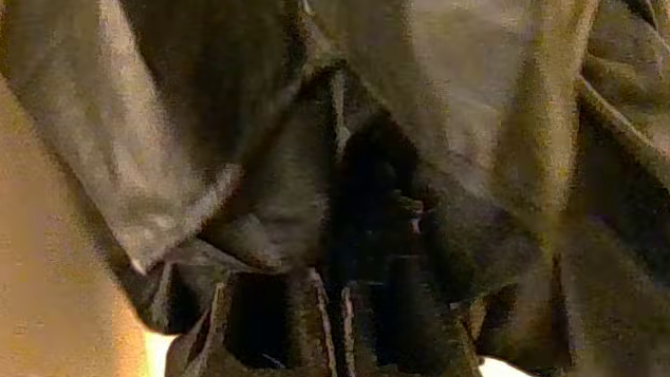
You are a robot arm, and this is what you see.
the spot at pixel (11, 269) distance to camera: 0.11 m.
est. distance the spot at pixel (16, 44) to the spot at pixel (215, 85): 0.03 m.
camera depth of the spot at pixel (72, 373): 0.14 m.
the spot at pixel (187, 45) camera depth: 0.09 m.
